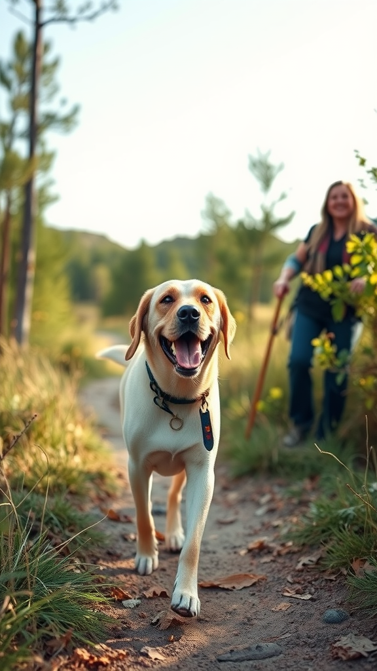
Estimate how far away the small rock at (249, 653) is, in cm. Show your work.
Endpoints: (216, 659), (282, 648)
Physical size ~ 27.8 cm
Apparent size = sqrt((282 - 216)**2 + (659 - 648)**2) = 67 px
Focal length ~ 590 px
Depth = focal length * physical size / apparent size = 590 * 27.8 / 67 = 244.8 cm
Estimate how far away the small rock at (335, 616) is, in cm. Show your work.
Endpoints: (321, 617), (348, 615)
Physical size ~ 12.1 cm
Apparent size = sqrt((348 - 321)**2 + (617 - 615)**2) = 27 px
Depth = focal length * physical size / apparent size = 590 * 12.1 / 27 = 264.4 cm
